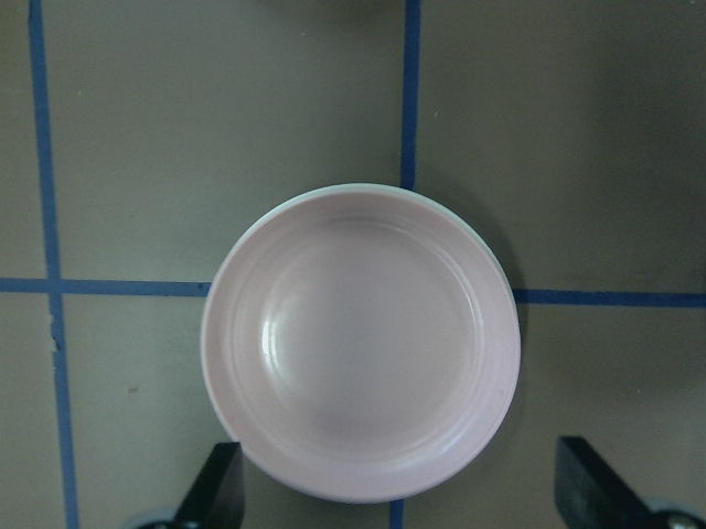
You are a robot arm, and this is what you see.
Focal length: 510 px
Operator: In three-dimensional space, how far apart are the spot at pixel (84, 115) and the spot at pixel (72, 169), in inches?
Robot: 1.5
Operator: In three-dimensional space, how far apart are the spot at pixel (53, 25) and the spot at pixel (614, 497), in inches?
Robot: 16.0
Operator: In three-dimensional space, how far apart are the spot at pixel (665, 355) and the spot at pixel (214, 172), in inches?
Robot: 13.9
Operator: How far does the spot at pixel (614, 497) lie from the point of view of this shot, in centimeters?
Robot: 11.3
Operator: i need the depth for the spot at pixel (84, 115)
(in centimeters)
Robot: 34.9
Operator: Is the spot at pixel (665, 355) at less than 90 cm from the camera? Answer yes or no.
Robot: yes
